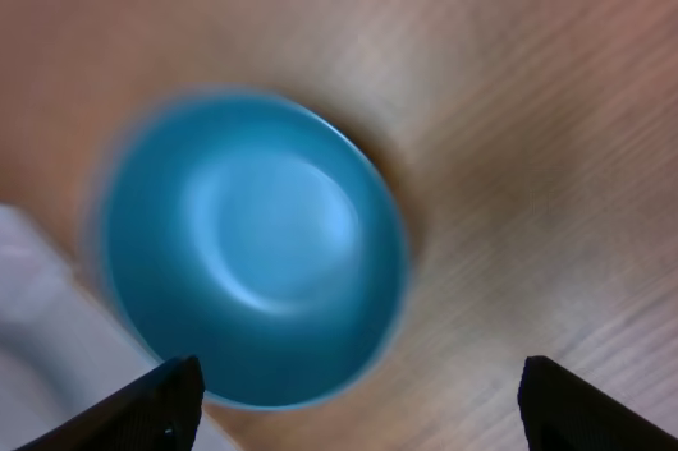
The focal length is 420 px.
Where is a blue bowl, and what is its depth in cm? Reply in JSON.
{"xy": [253, 257], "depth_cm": 28.2}
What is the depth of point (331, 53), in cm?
24.6
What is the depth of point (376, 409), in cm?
30.0
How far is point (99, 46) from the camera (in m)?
0.270
